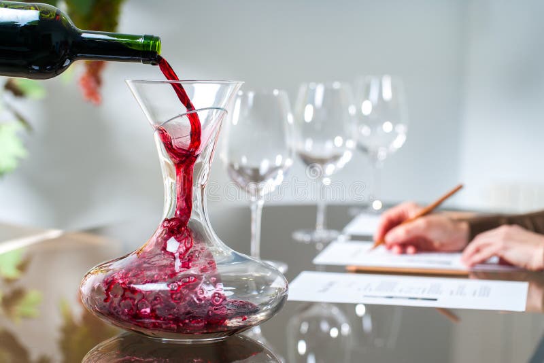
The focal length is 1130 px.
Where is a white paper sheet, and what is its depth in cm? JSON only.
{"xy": [409, 291], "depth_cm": 127.9}
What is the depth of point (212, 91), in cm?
105.2
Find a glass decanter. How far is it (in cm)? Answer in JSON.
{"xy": [184, 236], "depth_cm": 107.9}
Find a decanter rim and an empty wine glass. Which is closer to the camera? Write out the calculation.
Decanter rim: at (183, 81), depth ≈ 103.6 cm
Empty wine glass: at (258, 151), depth ≈ 141.4 cm
Comparison: 103.6 < 141.4
Closer: decanter rim
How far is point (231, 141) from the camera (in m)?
1.423
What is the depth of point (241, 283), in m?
1.054
